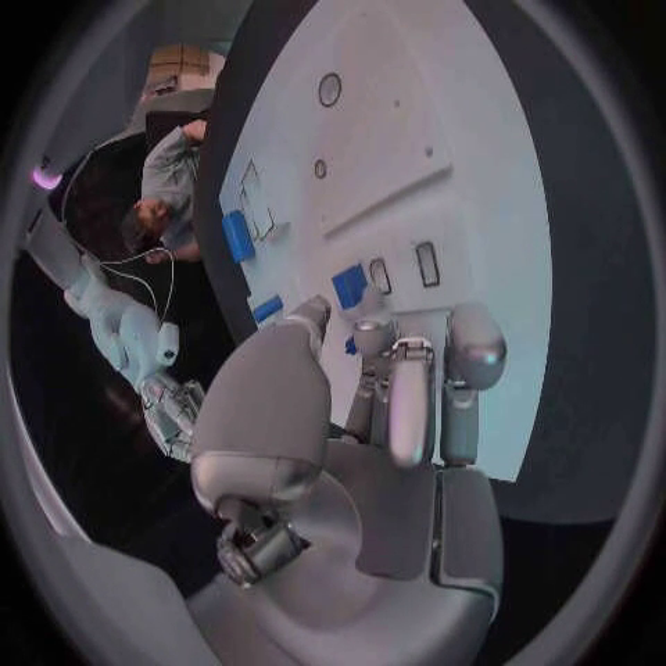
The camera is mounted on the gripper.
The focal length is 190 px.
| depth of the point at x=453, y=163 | 7.9 cm |
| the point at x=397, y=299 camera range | 13.4 cm |
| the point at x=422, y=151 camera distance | 8.2 cm |
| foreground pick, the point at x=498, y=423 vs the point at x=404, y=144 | the point at x=404, y=144 |
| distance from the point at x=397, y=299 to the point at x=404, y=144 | 8.4 cm |
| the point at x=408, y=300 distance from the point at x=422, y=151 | 7.9 cm |
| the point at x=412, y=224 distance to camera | 10.5 cm |
